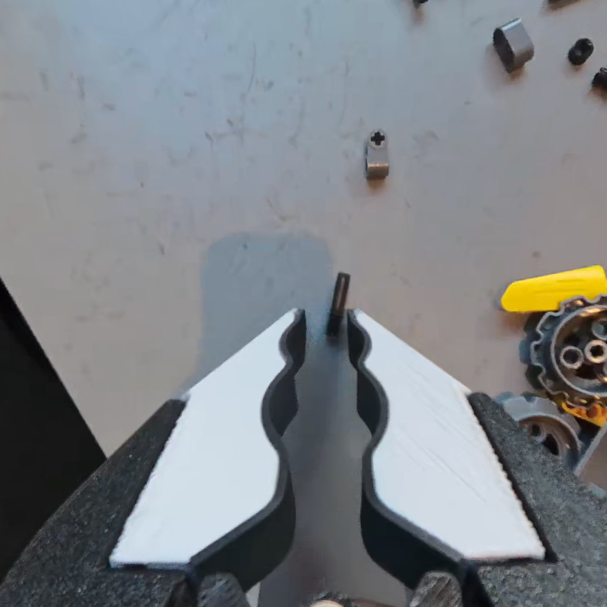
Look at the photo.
How far from the yellow panel located at x=553, y=288 is the small grey connector located at x=376, y=153?
=> 8.0 cm
From the viewpoint of this shot, is the spot at pixel x=150, y=122 under 8 cm away?
=> no
Distance of the yellow panel located at x=553, y=288 from the lens?
=> 14.7 cm
How far off is the small grey connector located at x=376, y=153 from whoever took this picture?
=> 15.6 cm
Guess how far the spot at pixel x=584, y=105 is from the lens.
=> 16.2 cm
depth from camera for the small black pin located at x=338, y=299
=> 15.1 cm
